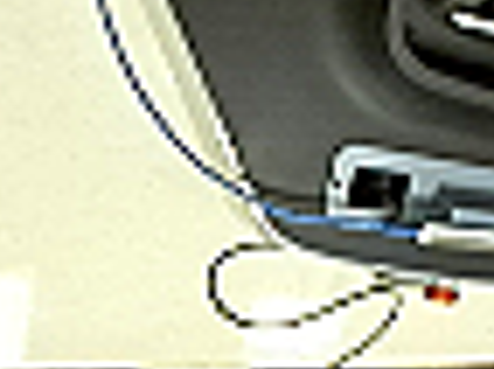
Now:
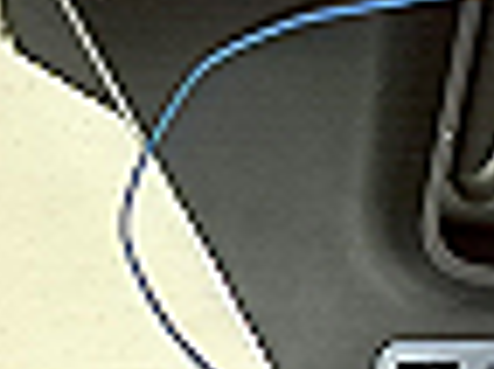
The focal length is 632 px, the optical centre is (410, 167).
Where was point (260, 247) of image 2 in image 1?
[231, 31]
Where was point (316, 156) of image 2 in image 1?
out of view
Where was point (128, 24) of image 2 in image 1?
out of view
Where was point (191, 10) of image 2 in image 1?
out of view
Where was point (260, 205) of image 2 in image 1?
out of view
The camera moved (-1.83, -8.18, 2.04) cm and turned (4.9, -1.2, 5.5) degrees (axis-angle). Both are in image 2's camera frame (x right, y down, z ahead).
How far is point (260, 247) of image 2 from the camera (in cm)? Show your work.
In image 1: (231, 31)
Lens distortion: small
Without the rotation = (231, 31) rotated by (-4.9, 1.2, -5.5) degrees = (238, 104)
Parallax in y = 104 - 247 = -143 px
Pixels from centre = 104 - 167 = -63 px
Depth = (focal length * move down - pixels from centre * move ahead) / parallax = (632 * (-8.18) - (-63) * 2.04) / (-143) = (-5169.76 - (-128.52)) / (-143) = -5041.24 / (-143) = 35.3 cm
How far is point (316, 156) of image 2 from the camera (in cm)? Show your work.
In image 1: out of view, so can't triangulate
Depth by eye: about 35.1 cm
